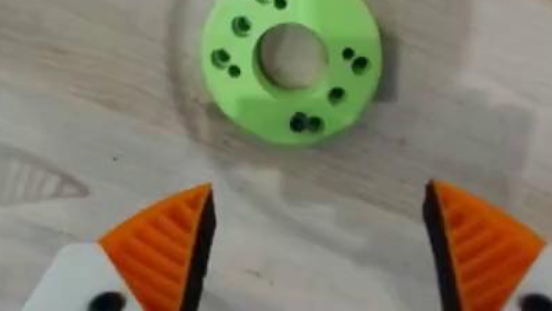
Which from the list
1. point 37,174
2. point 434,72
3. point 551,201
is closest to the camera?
point 434,72

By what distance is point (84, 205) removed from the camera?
0.313 metres

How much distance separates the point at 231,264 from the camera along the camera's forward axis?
321mm

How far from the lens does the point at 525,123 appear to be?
10.56 inches

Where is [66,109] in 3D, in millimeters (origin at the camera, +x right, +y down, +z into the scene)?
(-116, -25, 290)

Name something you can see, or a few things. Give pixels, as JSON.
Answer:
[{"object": "lime-green ring disc", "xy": [293, 55]}]

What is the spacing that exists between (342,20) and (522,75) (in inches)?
4.01

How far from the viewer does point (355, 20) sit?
238mm

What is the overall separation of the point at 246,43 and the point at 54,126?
0.416 ft

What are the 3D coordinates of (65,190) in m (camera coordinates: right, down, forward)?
(-0.126, 0.021, 0.310)

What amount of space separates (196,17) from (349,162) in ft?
0.371

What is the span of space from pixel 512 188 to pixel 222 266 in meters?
0.182

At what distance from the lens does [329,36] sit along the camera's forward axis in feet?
0.792

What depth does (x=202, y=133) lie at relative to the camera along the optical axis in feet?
0.944

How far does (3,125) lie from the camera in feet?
0.975

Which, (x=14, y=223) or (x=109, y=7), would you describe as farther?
(x=14, y=223)

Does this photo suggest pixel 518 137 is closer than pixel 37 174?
Yes

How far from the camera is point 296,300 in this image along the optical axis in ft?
1.077
